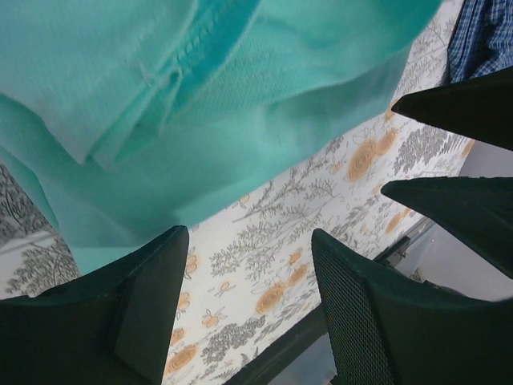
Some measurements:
- In 3D, how far are the fingertips from the cloth at <148, 118>? Roughly is fine. Reply in plain English.
- Measured from the fingertips, the cloth at <148, 118> is 7 centimeters away.
